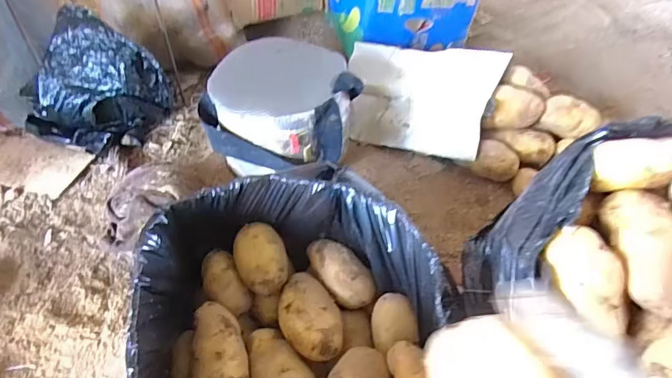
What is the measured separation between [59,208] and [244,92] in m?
0.438

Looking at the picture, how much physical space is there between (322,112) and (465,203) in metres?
0.338

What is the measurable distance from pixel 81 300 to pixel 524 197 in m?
0.698

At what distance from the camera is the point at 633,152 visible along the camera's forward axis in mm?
536

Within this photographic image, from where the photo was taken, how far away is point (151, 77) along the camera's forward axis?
0.901m

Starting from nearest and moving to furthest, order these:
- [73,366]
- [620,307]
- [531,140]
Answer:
[620,307]
[73,366]
[531,140]

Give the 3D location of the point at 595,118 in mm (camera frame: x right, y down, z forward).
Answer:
(506, -137, 928)

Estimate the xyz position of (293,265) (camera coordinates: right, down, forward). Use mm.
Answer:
(-63, 112, 659)

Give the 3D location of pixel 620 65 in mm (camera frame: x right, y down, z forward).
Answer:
(724, -313, 1222)

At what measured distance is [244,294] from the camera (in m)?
0.579

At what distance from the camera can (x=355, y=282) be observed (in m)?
0.582

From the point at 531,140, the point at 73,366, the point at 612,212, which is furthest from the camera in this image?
the point at 531,140

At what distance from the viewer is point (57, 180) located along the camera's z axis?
2.950ft

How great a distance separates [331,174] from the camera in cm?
64.6

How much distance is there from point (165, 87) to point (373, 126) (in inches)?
17.56

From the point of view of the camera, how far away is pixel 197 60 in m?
1.101

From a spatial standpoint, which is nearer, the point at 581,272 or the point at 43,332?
the point at 581,272

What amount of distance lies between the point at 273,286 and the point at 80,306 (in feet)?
1.267

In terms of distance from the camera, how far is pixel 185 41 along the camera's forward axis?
104.4 centimetres

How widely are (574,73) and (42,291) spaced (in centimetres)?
129.5

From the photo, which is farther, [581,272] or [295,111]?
[295,111]

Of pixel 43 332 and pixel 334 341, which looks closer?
pixel 334 341

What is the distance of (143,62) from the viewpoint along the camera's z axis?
2.888 ft
